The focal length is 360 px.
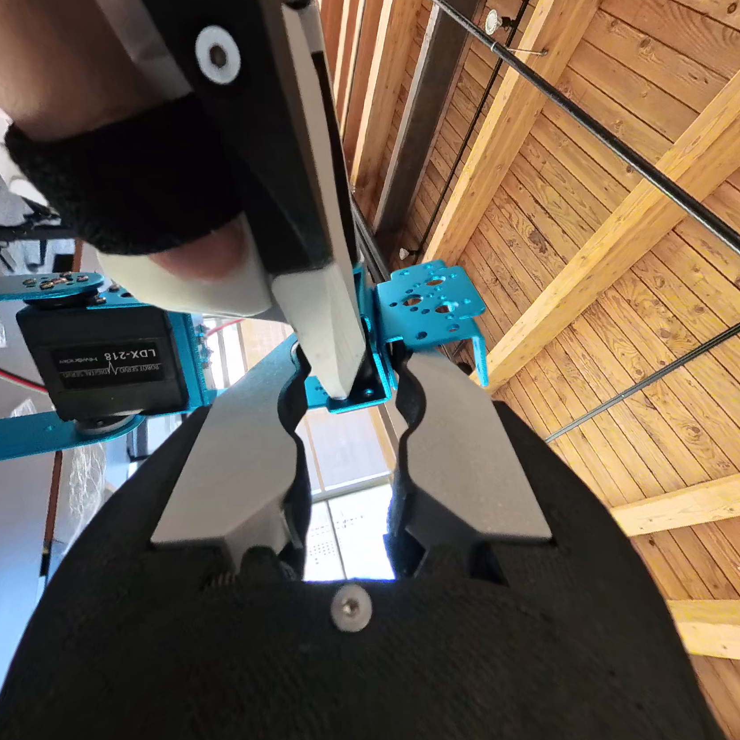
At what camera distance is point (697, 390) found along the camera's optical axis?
73.51 inches

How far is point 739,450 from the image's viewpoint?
1.759m

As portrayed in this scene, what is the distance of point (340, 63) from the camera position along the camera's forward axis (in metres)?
4.543

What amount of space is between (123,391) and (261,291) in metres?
0.073

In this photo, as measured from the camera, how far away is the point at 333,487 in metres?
3.649

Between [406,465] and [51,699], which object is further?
[406,465]

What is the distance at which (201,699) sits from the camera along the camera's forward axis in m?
0.043

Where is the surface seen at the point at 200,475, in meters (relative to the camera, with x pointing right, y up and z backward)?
(-0.036, -0.022, -0.074)

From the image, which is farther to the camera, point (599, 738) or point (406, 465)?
point (406, 465)

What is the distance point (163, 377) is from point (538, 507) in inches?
4.65

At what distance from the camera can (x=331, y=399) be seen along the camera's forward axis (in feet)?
0.435

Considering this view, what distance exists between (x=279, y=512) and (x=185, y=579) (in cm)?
1.8

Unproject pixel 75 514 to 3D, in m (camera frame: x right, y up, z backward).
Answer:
(-0.418, -0.202, -0.495)

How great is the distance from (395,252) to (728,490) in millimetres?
3785

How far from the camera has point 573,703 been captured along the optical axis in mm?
44

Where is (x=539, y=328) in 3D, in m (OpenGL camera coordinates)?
(1.107, 0.280, -2.390)

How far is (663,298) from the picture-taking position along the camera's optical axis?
192.6cm

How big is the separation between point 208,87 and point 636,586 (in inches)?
3.83

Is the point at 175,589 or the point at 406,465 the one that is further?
the point at 406,465

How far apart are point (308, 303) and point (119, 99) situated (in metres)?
0.047

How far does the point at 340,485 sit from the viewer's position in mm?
3680
